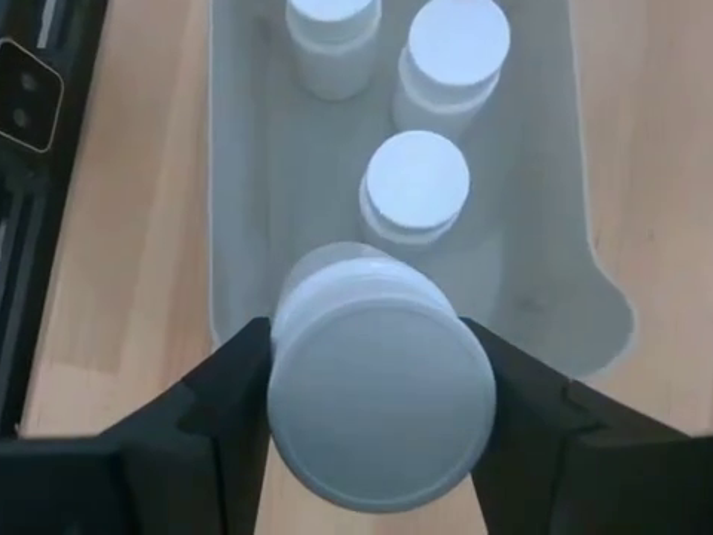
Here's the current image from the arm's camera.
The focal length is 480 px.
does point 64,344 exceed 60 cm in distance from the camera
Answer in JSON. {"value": false}
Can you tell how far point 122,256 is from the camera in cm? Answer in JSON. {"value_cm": 24.4}
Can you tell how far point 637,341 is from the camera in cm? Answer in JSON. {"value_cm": 23.8}
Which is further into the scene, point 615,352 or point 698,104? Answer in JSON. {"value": "point 698,104"}
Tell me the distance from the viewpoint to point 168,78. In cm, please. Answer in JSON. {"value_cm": 25.1}
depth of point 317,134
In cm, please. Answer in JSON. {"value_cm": 24.5}
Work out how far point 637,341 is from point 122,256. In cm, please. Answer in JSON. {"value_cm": 26.0}
